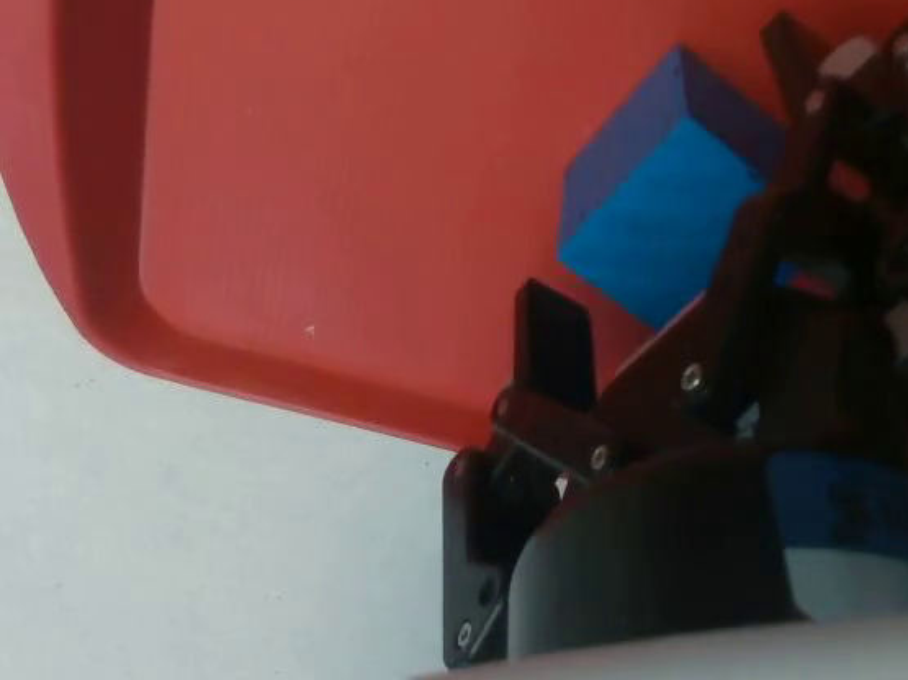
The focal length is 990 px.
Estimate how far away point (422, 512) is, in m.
0.374
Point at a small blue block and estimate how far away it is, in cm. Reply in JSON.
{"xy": [656, 188], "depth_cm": 23.1}
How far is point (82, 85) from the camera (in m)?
0.261
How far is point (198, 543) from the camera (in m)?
0.390
